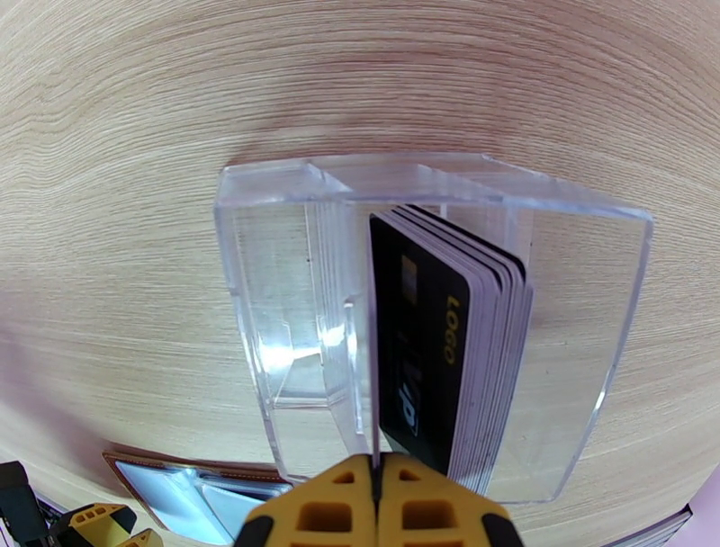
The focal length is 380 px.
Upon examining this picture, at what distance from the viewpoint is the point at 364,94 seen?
0.112m

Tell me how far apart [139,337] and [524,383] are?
183 mm

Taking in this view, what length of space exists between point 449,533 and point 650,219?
14.4 centimetres

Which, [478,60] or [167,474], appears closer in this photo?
[478,60]

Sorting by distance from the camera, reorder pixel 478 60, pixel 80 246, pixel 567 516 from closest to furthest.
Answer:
pixel 478 60 → pixel 80 246 → pixel 567 516

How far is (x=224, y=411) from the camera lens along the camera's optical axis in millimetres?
171

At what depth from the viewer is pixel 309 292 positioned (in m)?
0.141

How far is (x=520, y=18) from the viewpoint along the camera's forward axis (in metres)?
0.097

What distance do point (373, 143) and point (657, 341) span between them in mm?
171

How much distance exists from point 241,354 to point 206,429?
0.062 metres

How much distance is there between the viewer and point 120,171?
0.397 ft

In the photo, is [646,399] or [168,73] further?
[646,399]

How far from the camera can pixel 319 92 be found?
0.367ft

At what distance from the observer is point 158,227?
0.430ft

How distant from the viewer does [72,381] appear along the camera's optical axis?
171mm

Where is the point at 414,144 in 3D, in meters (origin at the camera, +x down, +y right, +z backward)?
(-0.046, 0.014, -0.119)

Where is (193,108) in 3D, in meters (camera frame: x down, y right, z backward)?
(-0.062, -0.063, -0.112)
